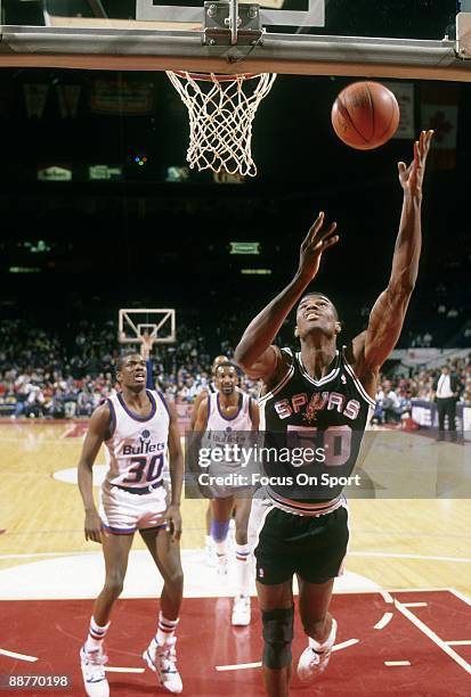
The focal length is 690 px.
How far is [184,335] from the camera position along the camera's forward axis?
2356cm

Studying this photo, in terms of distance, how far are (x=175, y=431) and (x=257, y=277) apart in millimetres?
21690

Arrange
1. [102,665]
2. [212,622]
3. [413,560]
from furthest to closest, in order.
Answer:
[413,560], [212,622], [102,665]

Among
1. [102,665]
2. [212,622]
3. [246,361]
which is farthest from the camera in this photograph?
[212,622]

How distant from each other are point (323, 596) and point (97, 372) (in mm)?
17788

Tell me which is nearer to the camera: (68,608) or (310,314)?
(310,314)

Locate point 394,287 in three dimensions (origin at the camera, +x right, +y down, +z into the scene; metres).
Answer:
(0.69, -0.27, 3.02)

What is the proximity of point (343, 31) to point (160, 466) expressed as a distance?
2608 mm

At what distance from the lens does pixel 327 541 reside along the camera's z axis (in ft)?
10.7

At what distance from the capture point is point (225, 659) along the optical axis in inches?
159

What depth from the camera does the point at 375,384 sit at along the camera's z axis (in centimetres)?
324

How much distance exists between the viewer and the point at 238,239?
25.1 meters

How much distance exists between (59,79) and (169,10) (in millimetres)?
20713

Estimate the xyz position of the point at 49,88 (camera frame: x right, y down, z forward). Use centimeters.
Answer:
(-628, -880, 2327)

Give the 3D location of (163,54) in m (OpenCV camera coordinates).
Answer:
(-0.32, -1.30, 3.03)

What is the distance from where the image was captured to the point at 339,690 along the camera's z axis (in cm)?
368

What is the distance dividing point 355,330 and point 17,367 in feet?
34.0

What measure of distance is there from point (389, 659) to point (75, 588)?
8.21 feet

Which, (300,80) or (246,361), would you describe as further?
(300,80)

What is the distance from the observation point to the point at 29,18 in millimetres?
3172

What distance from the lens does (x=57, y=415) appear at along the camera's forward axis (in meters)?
17.9

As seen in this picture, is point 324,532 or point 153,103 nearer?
point 324,532

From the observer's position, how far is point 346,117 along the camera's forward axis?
3.79m
